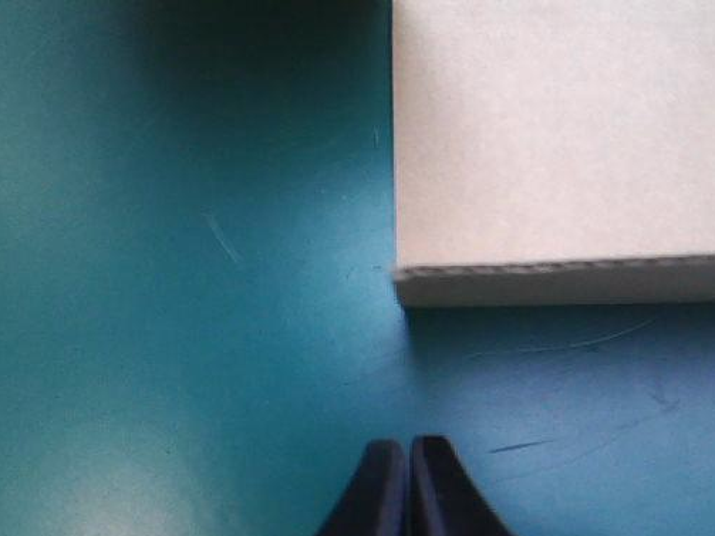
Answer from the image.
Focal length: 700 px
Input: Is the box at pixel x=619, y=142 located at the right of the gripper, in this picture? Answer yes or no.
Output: Yes
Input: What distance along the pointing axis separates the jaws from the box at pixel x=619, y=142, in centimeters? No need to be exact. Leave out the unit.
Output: 9
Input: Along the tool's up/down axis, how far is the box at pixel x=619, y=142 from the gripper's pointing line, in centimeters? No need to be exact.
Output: up: 5
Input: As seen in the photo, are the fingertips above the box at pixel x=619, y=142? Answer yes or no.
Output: No
